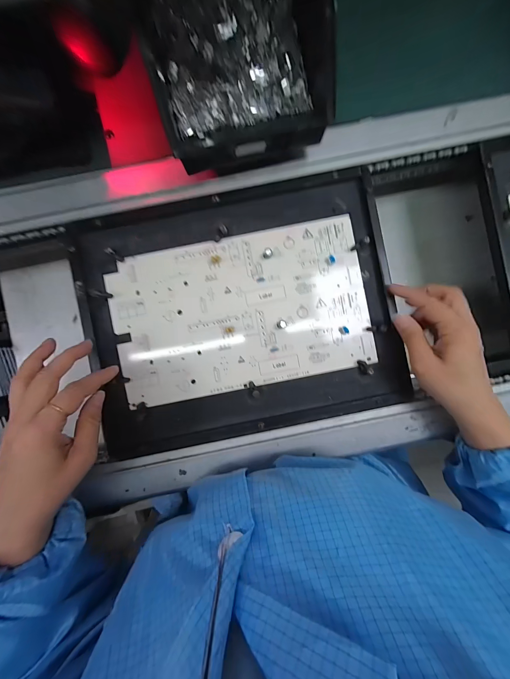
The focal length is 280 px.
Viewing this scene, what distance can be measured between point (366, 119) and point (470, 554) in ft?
1.392

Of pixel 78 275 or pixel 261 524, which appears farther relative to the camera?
pixel 78 275

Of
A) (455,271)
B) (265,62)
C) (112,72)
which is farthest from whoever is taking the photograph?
(455,271)

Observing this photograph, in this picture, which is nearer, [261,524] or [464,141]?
[261,524]

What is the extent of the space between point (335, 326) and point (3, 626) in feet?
1.317

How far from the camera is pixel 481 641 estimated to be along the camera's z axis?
0.138 m

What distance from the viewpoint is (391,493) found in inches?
8.38

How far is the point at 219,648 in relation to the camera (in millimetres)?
143

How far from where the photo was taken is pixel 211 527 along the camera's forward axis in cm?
20.7

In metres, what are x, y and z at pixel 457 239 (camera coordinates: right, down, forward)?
(0.311, -0.155, 0.430)

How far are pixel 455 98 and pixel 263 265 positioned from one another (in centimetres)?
29.2

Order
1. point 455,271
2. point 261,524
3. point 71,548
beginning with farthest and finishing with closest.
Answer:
point 455,271 → point 71,548 → point 261,524

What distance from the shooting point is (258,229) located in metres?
0.325

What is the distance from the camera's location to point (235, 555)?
0.174 meters

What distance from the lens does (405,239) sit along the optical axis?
1.417 ft

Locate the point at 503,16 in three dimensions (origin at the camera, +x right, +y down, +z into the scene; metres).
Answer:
(0.276, -0.359, 0.311)

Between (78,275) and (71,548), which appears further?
(78,275)

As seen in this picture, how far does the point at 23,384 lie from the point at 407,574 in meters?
0.319

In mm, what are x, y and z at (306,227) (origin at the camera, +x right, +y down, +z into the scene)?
(60, -130, 325)

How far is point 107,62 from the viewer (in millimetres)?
306

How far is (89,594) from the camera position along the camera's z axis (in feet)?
0.883

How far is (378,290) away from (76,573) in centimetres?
42.6

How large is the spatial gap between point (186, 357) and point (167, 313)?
5.6cm
